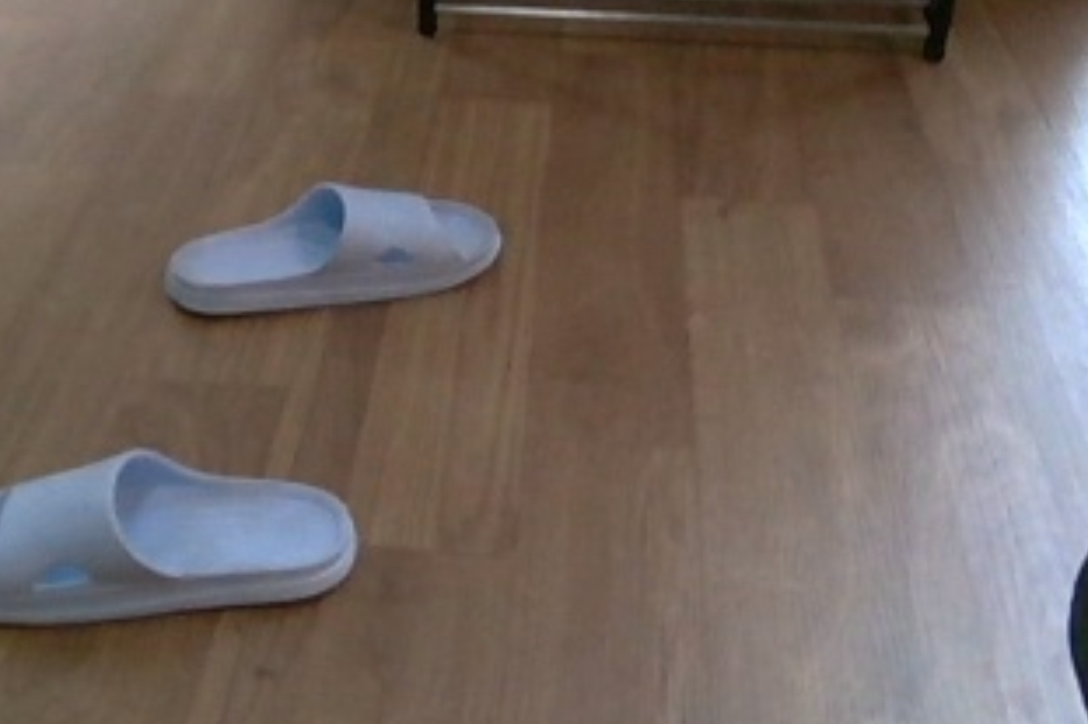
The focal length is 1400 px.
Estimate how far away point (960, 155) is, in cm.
118.1
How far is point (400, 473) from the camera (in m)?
0.85
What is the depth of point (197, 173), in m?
1.17
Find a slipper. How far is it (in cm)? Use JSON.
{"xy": [138, 533], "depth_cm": 75.8}
